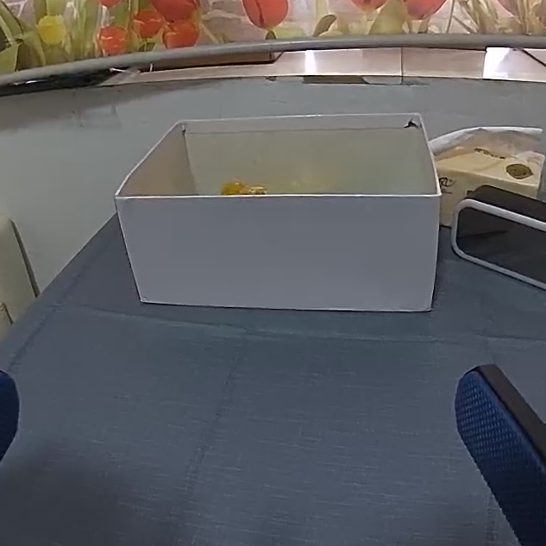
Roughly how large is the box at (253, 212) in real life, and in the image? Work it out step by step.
True size ≈ 28.0 cm
Endpoints: (118, 212), (438, 212)
Size in pixels = 438 − 118 = 320 px
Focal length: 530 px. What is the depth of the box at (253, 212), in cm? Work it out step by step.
Depth = focal length × true size ÷ size in pixels = 530 × 28.0 ÷ 320 = 46.4 cm
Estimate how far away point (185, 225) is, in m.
0.469
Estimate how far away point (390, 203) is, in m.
0.415
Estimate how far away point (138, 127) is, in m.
0.854
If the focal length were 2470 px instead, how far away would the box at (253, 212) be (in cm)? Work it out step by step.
Depth = focal length × true size ÷ size in pixels = 2470 × 28.0 ÷ 320 = 216.1 cm
